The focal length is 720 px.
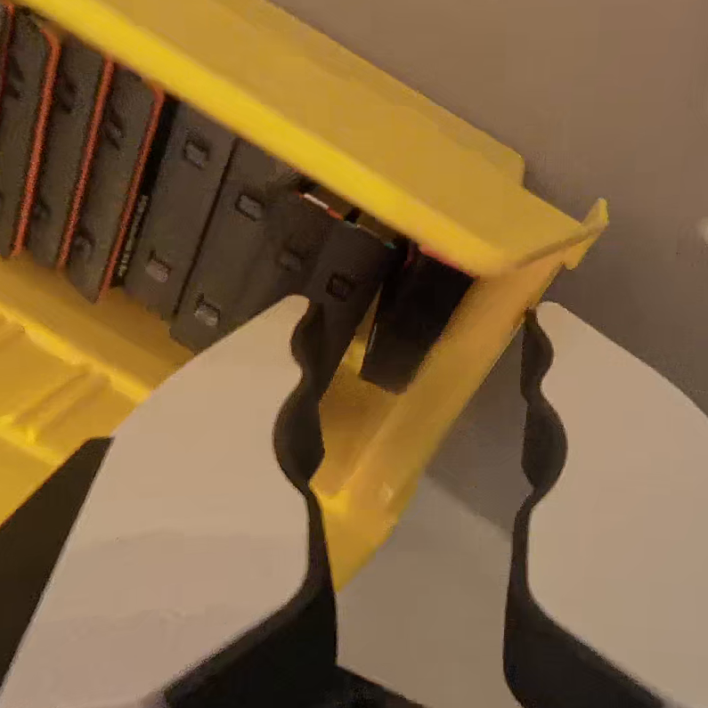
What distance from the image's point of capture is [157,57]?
8.6 cm

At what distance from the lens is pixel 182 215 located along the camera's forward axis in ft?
0.545

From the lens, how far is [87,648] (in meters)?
0.069

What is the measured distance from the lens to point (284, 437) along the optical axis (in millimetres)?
96
